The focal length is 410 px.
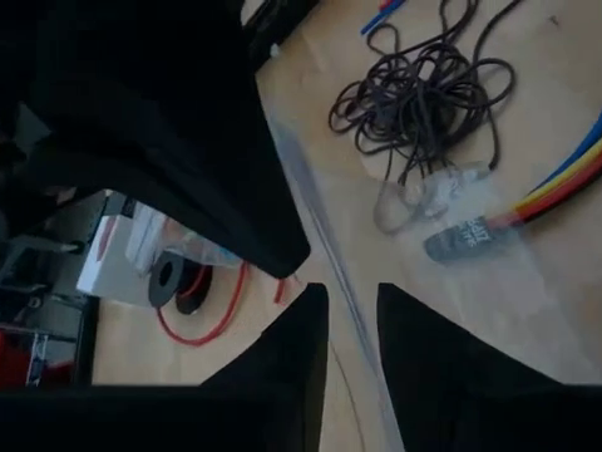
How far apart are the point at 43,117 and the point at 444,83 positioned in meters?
0.25

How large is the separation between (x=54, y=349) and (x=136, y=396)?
148.5 centimetres

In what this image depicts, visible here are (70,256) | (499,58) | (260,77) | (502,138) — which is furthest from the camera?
(70,256)

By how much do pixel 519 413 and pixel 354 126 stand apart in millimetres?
314

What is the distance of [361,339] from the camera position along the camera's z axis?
26.3cm

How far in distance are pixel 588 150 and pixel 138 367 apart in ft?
1.54

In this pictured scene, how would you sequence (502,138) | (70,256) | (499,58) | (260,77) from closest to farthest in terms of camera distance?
(502,138)
(499,58)
(260,77)
(70,256)

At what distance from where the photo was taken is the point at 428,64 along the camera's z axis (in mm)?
299

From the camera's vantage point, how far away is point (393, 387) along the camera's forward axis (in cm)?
9.0

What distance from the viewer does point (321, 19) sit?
1.440ft

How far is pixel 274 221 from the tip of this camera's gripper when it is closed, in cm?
3.1

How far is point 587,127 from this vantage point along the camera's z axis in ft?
0.67

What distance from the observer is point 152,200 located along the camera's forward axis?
0.12 meters

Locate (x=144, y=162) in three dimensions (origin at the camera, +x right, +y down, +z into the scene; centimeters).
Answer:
(-4.2, -1.7, 11.1)

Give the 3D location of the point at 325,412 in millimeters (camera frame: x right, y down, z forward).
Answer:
(16, 122, 263)

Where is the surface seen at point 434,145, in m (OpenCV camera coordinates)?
(0.088, -0.053, 0.265)

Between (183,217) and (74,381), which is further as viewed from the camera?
(74,381)

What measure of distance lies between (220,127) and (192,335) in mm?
343

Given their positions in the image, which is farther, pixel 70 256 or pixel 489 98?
pixel 70 256

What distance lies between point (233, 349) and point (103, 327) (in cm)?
31.6

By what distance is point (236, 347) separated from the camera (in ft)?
1.16

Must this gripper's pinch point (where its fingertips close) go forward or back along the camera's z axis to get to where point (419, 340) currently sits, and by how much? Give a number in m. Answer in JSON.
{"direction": "back", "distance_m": 0.036}

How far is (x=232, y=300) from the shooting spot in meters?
0.37

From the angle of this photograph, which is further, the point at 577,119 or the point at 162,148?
the point at 577,119

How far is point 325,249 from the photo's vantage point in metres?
0.32

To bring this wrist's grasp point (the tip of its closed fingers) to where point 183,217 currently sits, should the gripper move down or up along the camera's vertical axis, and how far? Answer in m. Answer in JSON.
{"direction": "up", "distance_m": 0.022}

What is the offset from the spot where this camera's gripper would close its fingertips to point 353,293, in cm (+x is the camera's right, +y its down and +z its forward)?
(2.1, 2.7, 17.3)
